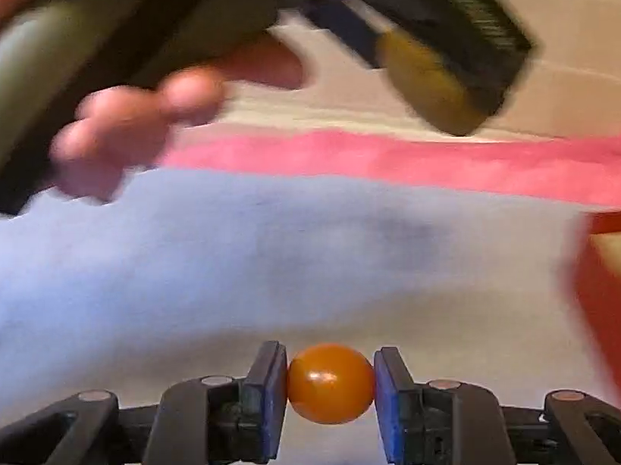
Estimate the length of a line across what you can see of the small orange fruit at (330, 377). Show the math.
True span ≈ 1.8 cm
Edges: (330, 343), (330, 424)
Apparent span = 424 - 343 = 81 px
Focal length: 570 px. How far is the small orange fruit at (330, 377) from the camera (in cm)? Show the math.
Depth = focal length × true span / apparent span = 570 × 1.8 / 81 = 12.7 cm
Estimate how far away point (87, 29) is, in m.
0.124
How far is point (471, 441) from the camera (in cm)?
7.5
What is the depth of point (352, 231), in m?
0.411
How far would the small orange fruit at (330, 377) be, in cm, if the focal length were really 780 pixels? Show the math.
Depth = focal length × true span / apparent span = 780 × 1.8 / 81 = 17.3 cm
